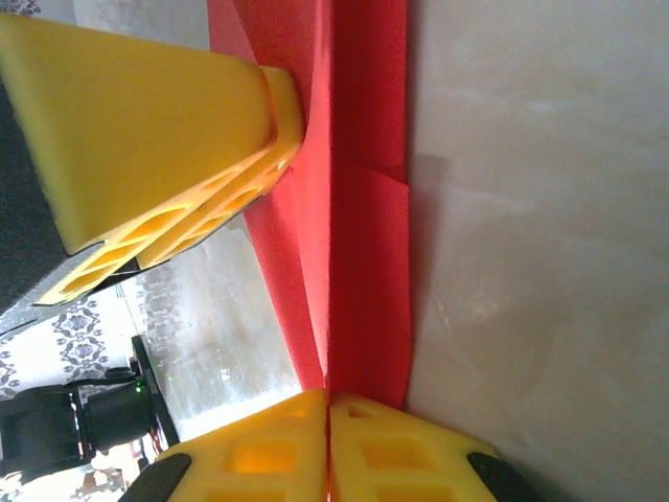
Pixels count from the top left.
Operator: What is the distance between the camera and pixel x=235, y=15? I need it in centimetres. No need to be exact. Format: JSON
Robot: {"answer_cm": 11}
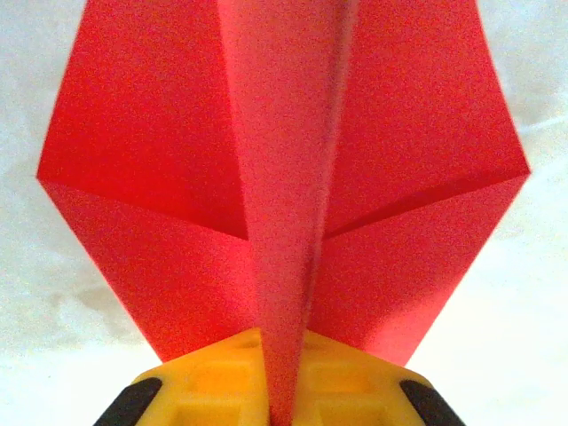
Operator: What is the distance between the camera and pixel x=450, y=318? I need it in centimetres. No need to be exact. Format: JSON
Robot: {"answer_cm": 10}
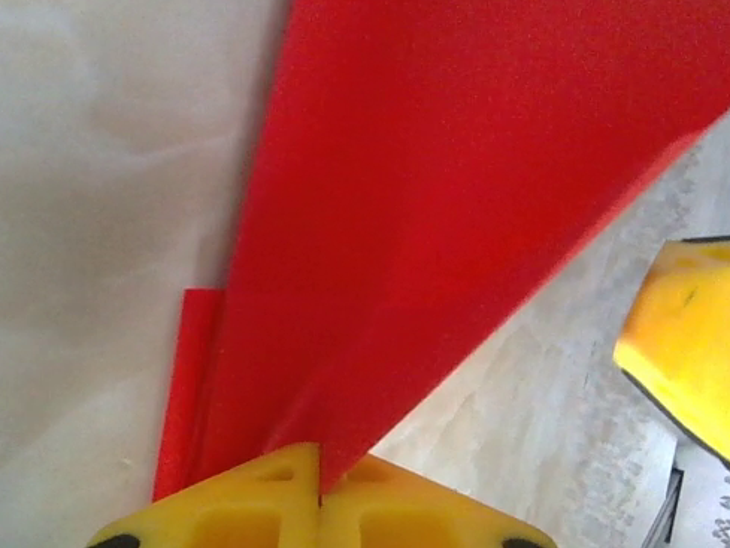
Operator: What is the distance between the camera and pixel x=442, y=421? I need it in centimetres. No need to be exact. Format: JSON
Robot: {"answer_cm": 15}
